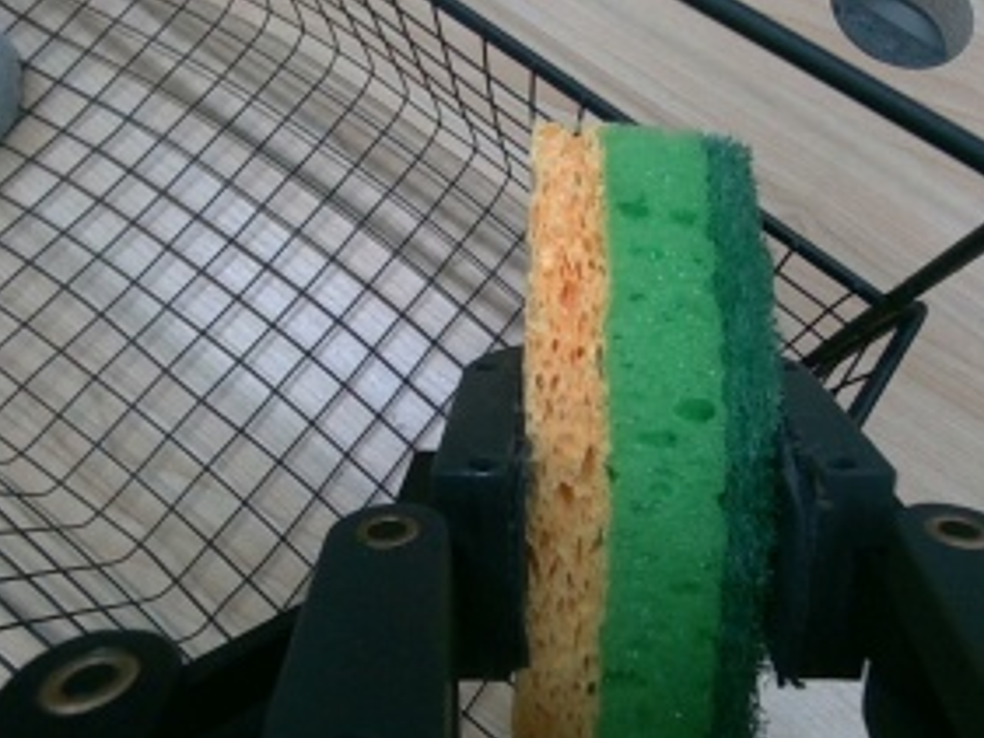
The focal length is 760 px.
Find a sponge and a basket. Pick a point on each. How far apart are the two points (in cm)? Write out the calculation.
Sponge: at (653, 348), depth ≈ 7.9 cm
Basket: at (155, 334), depth ≈ 20.5 cm
Offset in the image plane ≈ 12.0 cm
Depth offset = 20.5 − 7.9 = 12.6 cm
Straight-line distance = √(offset in the image plane² + depth offset²) = √(12.0² + 12.6²) = 17.4 cm
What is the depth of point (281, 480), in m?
0.196
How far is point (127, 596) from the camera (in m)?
0.170
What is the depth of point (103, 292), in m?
0.208
